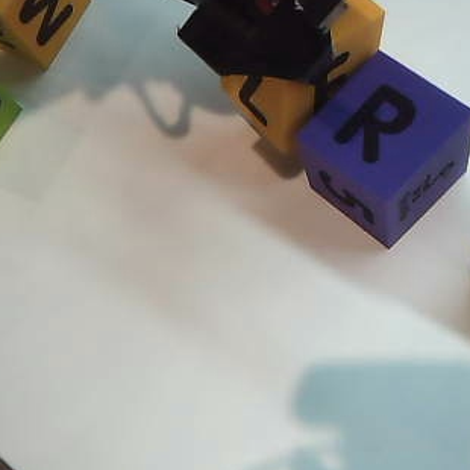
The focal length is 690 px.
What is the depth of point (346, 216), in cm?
32.7
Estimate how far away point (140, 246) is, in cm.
35.9
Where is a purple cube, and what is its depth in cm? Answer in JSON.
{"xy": [387, 144], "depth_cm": 27.9}
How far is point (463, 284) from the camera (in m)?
0.304
